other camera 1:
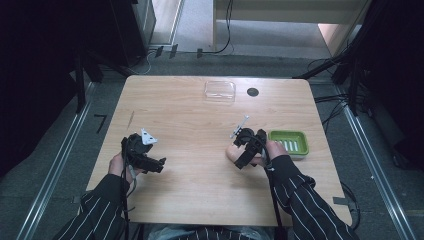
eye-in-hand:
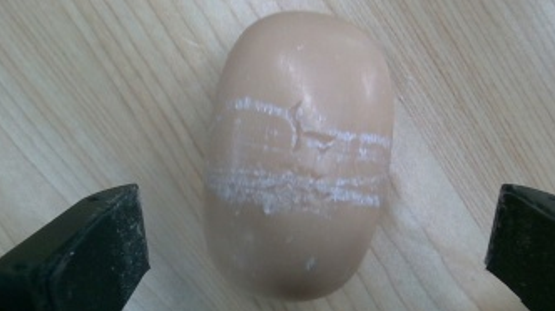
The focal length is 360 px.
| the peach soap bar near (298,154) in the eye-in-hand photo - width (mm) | 55 |
